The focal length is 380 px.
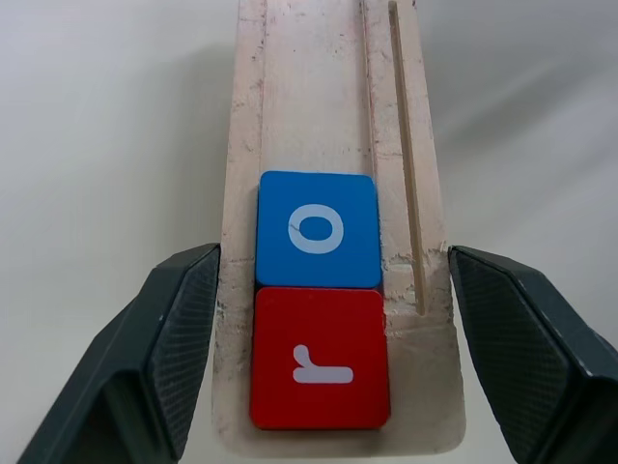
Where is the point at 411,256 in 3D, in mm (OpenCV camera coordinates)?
(28, 6, 102)

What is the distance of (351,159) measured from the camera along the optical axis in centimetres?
11.3

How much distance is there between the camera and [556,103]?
0.162 meters

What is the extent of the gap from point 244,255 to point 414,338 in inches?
1.88

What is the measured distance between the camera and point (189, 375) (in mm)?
74

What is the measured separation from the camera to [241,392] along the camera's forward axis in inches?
3.40

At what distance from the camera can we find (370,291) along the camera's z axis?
0.310ft

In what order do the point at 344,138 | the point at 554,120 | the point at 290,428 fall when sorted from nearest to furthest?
the point at 290,428 → the point at 344,138 → the point at 554,120

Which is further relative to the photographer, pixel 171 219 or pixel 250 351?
pixel 171 219

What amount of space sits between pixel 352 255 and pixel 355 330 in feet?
0.061

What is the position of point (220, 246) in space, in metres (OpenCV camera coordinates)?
(-0.023, 0.003, 0.099)

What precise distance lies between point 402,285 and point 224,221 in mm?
50

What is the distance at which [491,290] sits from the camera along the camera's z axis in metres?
0.079

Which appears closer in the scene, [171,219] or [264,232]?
[264,232]

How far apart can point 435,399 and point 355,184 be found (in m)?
0.058

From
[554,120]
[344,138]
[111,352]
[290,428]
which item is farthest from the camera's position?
[554,120]

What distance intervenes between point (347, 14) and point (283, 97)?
0.038 meters

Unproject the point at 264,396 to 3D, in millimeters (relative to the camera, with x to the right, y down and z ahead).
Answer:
(-10, 36, 84)

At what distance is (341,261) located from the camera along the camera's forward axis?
96 millimetres

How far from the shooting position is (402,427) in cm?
8.8

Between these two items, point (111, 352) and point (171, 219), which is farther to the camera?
point (171, 219)

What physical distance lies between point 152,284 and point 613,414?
78 millimetres

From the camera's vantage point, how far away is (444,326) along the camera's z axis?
95 millimetres
